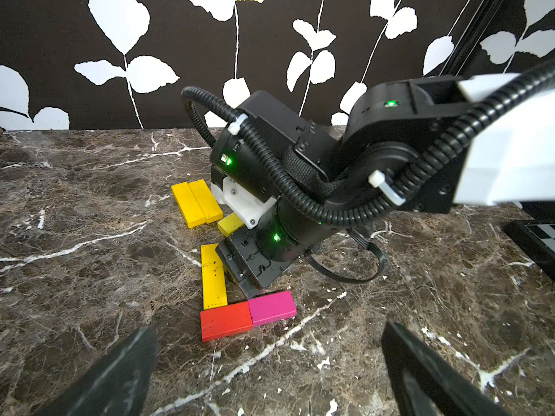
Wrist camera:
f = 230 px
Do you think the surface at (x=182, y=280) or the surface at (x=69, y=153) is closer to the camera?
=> surface at (x=182, y=280)
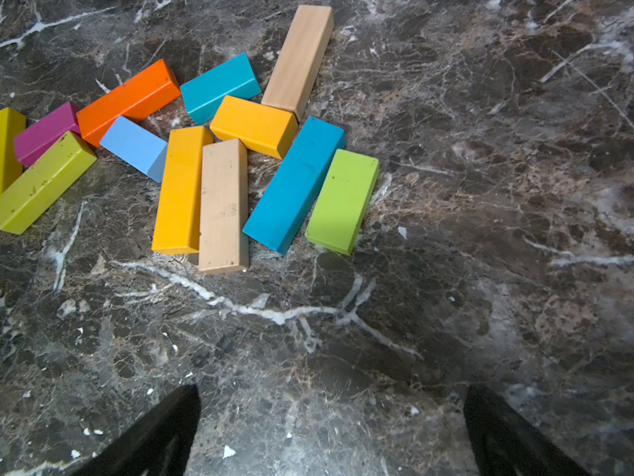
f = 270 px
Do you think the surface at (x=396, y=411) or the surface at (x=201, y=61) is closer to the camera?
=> surface at (x=396, y=411)
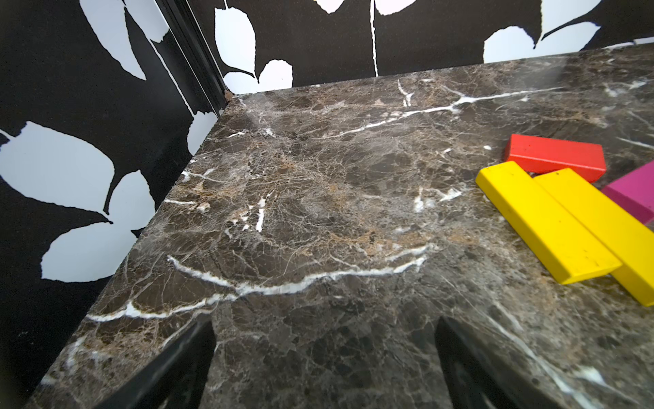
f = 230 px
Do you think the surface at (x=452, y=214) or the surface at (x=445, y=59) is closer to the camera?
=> surface at (x=452, y=214)
